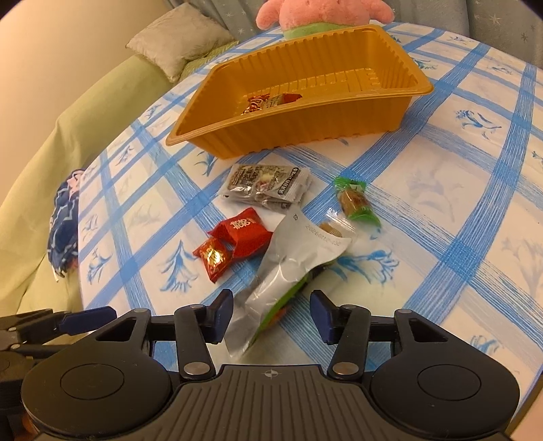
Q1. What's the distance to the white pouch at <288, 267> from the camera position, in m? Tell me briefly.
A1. The white pouch at <288, 267> has a depth from the camera of 0.164 meters.

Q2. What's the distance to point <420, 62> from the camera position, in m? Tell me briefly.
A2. Point <420, 62> has a depth from the camera of 0.282 meters.

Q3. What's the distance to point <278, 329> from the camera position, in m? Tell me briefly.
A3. Point <278, 329> has a depth from the camera of 0.172 meters.

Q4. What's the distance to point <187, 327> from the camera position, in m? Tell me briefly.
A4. Point <187, 327> has a depth from the camera of 0.080 meters.

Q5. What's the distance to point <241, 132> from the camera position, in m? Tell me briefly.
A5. Point <241, 132> has a depth from the camera of 0.245 meters.

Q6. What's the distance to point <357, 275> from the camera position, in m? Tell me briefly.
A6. Point <357, 275> has a depth from the camera of 0.172 meters.

